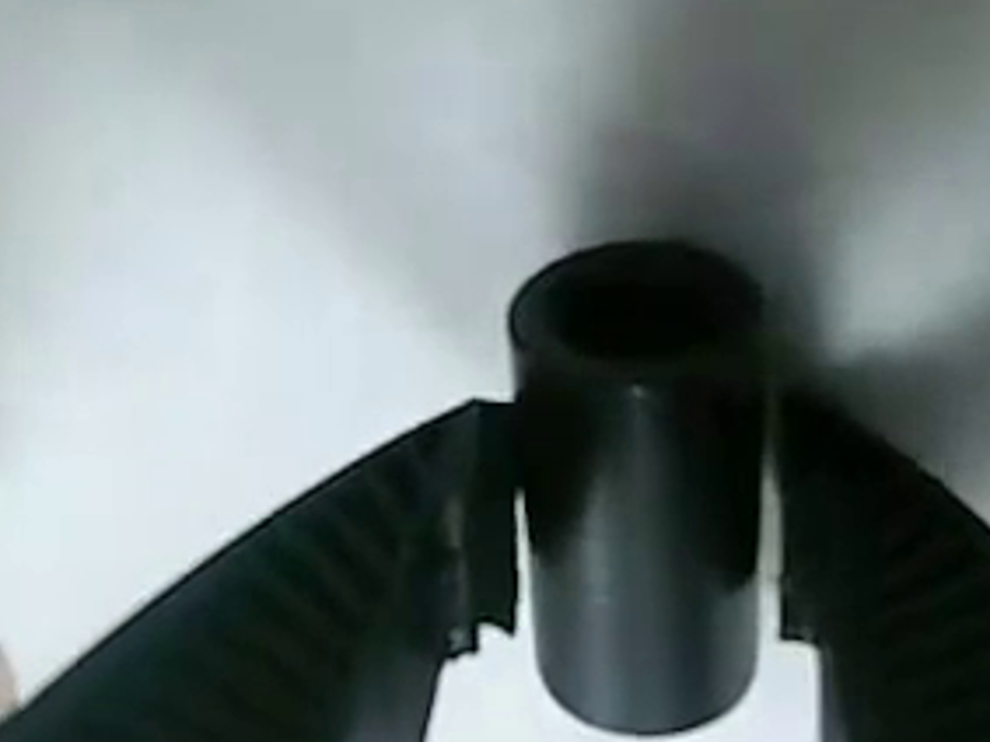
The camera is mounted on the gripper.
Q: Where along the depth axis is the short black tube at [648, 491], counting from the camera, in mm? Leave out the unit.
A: 121
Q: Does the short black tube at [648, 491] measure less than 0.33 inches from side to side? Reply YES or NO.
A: NO
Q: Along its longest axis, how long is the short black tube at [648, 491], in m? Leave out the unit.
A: 0.042
